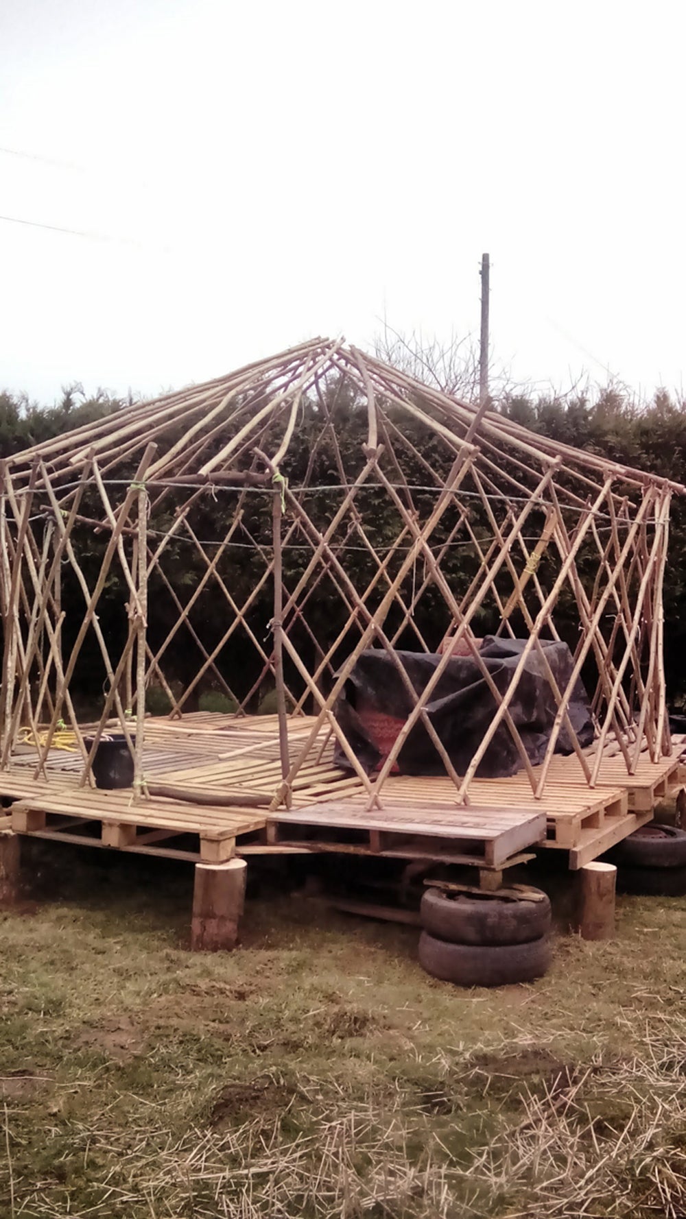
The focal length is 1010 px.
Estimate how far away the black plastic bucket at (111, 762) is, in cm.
544.9
